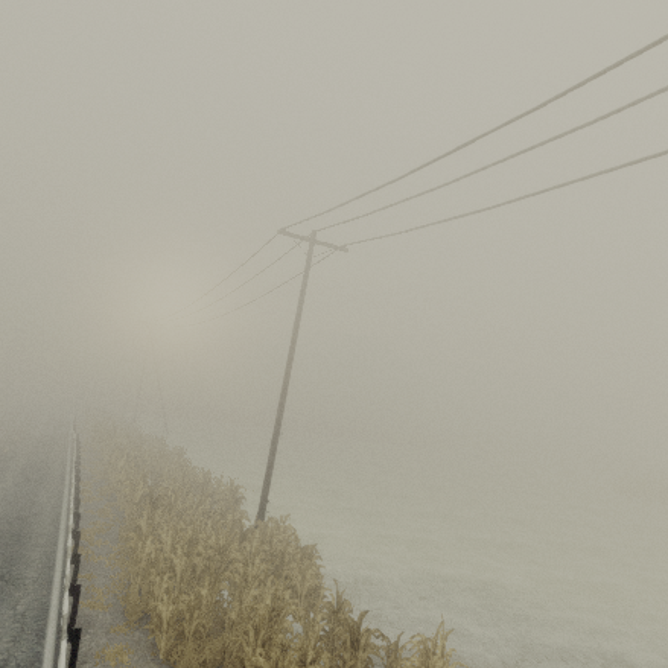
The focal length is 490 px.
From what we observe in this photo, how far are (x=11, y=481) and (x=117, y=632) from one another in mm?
14515

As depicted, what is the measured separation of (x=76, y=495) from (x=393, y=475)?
3256cm

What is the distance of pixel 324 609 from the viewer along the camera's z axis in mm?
14207

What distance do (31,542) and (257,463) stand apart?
29272mm

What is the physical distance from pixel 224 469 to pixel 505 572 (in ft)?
73.7

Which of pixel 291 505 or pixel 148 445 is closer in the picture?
pixel 291 505

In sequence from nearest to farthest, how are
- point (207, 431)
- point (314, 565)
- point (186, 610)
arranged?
point (186, 610) < point (314, 565) < point (207, 431)

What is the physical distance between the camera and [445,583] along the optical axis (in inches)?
720

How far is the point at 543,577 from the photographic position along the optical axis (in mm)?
21256

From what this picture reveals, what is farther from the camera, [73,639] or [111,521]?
[111,521]

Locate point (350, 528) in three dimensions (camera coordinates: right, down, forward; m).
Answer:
(0.67, 9.81, 24.50)

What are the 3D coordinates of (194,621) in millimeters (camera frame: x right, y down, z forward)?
(-2923, 5950, 9777)

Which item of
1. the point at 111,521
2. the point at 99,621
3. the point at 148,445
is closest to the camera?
the point at 99,621

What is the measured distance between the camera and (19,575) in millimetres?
11983

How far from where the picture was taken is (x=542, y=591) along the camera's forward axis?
1930 centimetres
